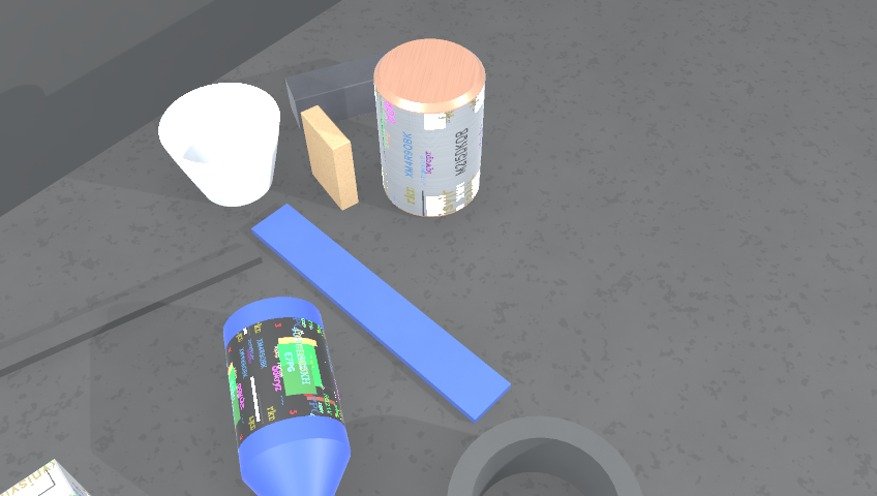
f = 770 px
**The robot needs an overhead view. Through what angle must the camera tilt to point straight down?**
~38 degrees

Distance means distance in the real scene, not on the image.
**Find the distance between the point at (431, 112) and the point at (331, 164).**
~9.5 cm

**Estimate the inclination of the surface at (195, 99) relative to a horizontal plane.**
~77 degrees

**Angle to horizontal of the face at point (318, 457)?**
~44 degrees

